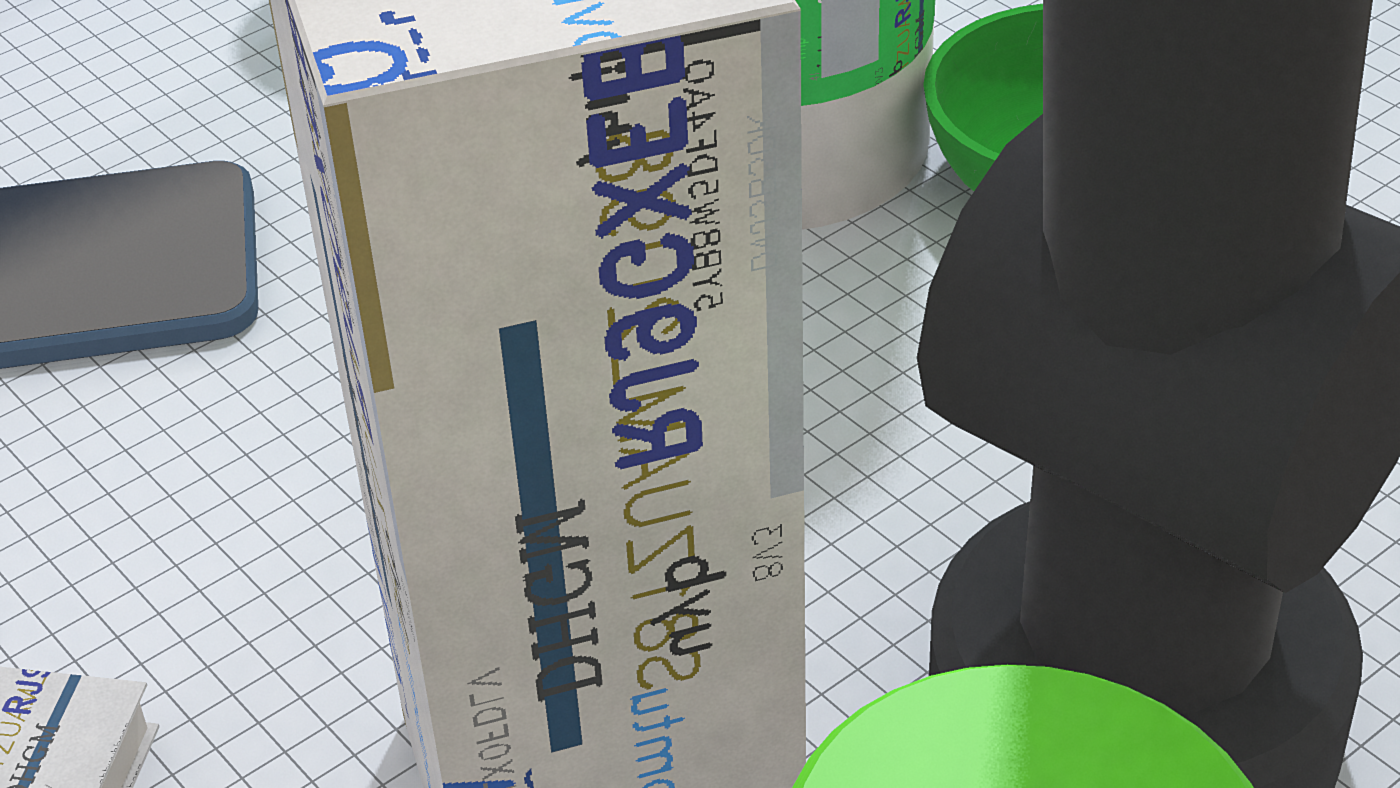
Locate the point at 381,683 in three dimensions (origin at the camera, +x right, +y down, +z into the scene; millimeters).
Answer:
(-69, 63, 501)

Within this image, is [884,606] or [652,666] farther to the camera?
[884,606]

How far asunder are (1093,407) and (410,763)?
17.6 cm

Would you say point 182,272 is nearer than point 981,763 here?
No

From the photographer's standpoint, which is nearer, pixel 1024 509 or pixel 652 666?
pixel 652 666

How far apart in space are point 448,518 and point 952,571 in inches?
5.73

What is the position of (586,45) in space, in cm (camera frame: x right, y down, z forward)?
(-1.6, -4.8, 31.5)

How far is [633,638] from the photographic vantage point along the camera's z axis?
39.4cm

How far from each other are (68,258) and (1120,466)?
0.32 metres

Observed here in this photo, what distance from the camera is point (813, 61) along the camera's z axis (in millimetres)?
580

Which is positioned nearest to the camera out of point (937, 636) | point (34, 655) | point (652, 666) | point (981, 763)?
point (981, 763)

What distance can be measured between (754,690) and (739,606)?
23 millimetres

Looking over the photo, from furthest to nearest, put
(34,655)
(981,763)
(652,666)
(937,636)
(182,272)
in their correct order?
(182,272) > (34,655) > (937,636) > (652,666) > (981,763)

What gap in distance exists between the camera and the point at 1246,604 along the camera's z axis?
42.7 centimetres

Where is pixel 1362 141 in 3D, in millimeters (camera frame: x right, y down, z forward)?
(183, -70, 635)

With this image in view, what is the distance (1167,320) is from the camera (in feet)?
1.23

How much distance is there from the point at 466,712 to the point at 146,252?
253 mm

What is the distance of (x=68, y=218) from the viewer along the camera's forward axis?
2.022 ft

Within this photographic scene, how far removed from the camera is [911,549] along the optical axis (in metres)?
0.53

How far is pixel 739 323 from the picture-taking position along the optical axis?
355 mm

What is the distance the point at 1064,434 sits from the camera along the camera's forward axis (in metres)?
0.40

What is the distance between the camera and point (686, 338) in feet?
1.16

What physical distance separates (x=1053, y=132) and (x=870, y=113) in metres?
0.23
